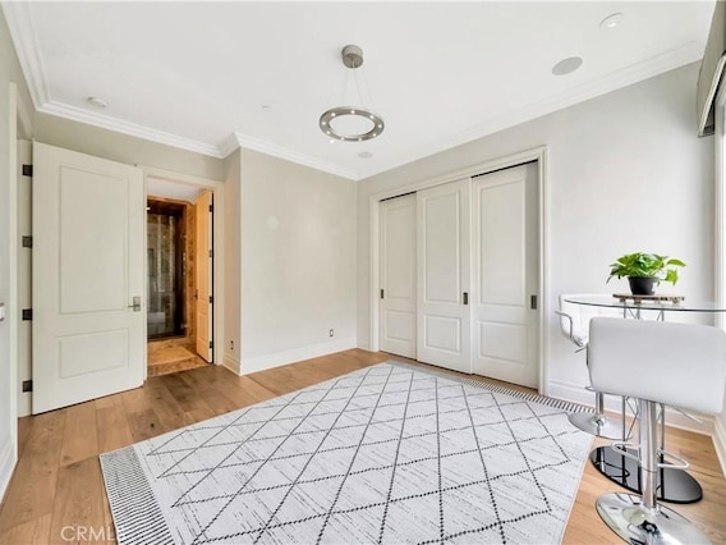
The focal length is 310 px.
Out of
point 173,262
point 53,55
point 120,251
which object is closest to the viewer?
point 53,55

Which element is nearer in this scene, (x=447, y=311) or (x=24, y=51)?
(x=24, y=51)

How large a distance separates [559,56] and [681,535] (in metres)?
3.05

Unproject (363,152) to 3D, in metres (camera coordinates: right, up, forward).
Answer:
(0.03, 1.66, 4.29)

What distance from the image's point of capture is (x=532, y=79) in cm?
261

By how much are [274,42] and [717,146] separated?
327cm

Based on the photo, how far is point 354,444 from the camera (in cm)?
220

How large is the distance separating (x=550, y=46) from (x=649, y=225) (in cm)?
162

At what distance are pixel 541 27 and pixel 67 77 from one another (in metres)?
3.74

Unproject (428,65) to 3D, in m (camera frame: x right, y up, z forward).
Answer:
(0.54, 1.67, 2.47)

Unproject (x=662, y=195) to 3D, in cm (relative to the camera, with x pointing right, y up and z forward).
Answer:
(240, 62, 234)

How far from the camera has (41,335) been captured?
9.69ft

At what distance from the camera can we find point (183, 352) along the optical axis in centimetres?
505

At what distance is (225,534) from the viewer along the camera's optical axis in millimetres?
1469

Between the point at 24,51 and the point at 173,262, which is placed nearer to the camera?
the point at 24,51

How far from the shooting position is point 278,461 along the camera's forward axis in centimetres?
203

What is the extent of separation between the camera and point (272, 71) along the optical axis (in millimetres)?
2572

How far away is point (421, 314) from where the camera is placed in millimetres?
4242

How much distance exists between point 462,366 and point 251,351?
2.62m

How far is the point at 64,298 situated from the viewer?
307 cm

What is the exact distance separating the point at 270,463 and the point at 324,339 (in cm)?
268

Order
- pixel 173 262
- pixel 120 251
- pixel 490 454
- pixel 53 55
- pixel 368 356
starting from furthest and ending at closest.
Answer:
pixel 173 262 > pixel 368 356 > pixel 120 251 > pixel 53 55 > pixel 490 454

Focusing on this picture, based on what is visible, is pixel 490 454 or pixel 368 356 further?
pixel 368 356
